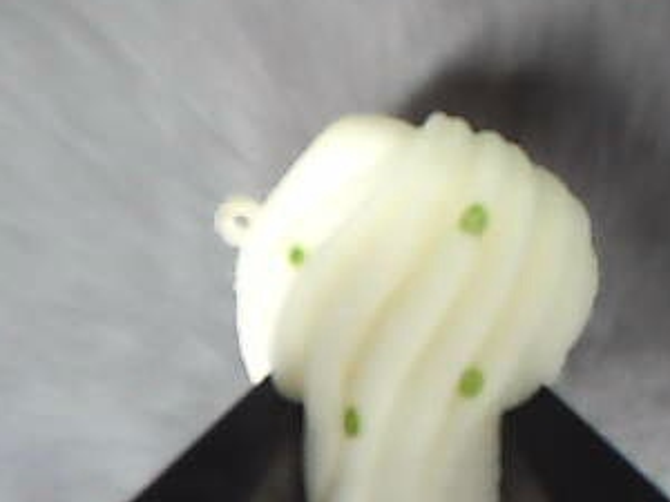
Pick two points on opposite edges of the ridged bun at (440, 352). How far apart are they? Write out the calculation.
Real span ≈ 3.5 cm
Edges: (274, 384), (585, 325)
Apparent span = √((585 - 274)² + (384 - 325)²) = 317 px
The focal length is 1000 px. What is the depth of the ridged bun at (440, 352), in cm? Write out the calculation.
Distance from the camera = focal length × real span / apparent span = 1000 × 3.5 / 317 = 11.0 cm
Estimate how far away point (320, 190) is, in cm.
11.3
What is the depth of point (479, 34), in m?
0.143
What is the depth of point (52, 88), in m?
0.152
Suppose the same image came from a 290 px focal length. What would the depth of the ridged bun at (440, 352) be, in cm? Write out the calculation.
Distance from the camera = focal length × real span / apparent span = 290 × 3.5 / 317 = 3.2 cm
